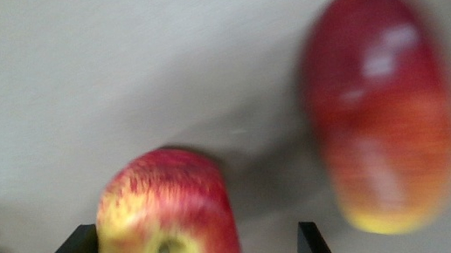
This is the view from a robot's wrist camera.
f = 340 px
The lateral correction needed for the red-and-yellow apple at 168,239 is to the left.
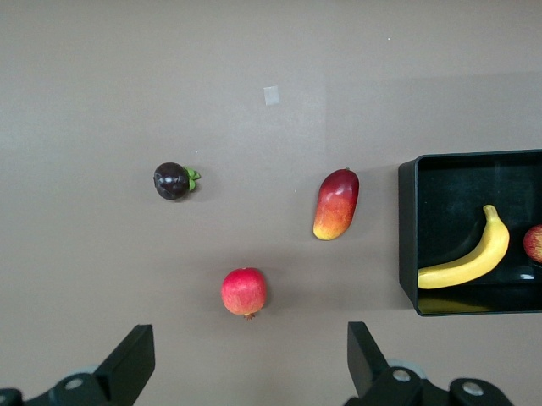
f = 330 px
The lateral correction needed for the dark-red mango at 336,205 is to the right.
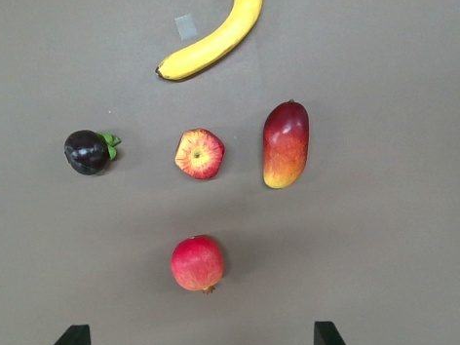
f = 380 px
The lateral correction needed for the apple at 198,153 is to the left.
